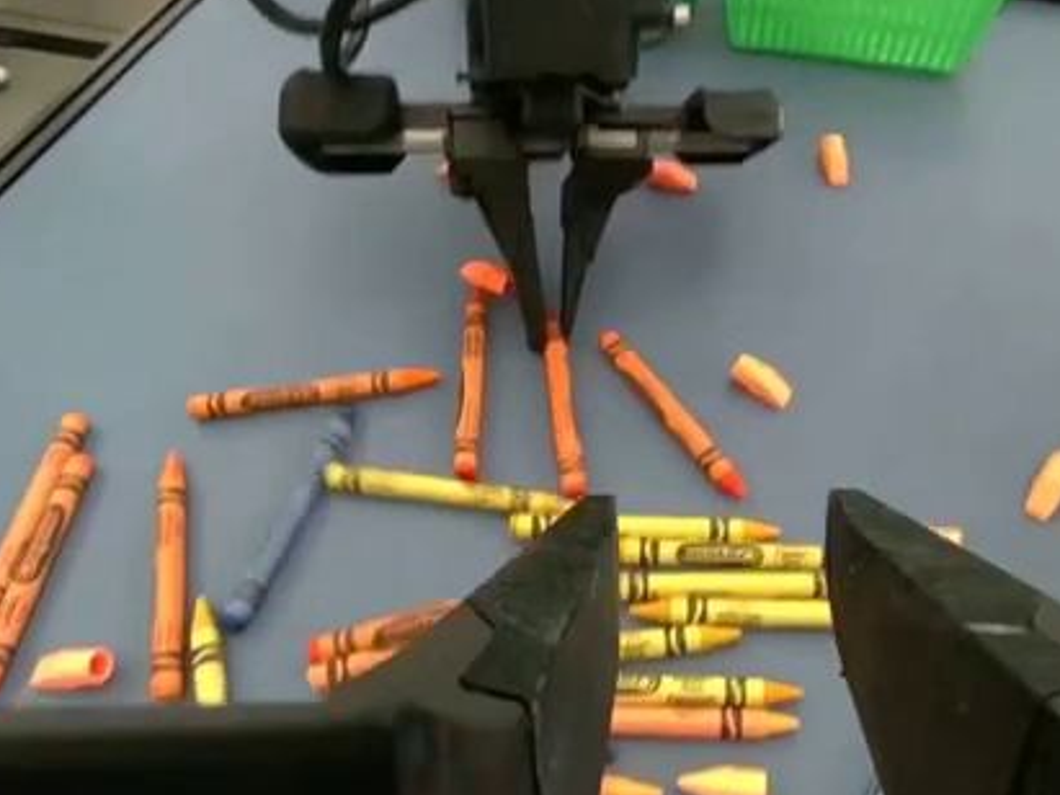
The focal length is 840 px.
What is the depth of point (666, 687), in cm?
25.5
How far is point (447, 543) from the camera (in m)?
0.288
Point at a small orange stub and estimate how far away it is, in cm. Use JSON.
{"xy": [76, 669], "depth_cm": 25.3}
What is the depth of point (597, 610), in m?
0.085
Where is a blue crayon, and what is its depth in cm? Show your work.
Location: (254, 587)
Edge pixels: (228, 631), (352, 410)
Size in pixels = sqrt((352 - 228)**2 + (631 - 410)**2) = 253 px
Real size ~ 8.8 cm
Depth = focal length * real size / size in pixels = 840 * 8.8 / 253 = 29.2 cm
